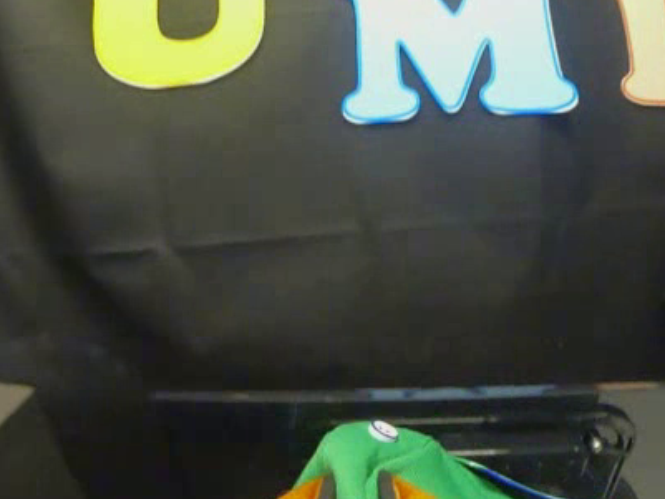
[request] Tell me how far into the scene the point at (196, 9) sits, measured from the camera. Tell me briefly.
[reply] Maybe 0.775 m.
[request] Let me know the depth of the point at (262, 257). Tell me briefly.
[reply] Roughly 0.838 m.
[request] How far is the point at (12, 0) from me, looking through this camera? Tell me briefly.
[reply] The depth is 0.708 m.
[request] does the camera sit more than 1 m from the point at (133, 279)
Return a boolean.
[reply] False
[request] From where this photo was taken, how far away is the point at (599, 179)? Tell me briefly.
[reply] The camera is 0.815 m from the point at (599, 179).
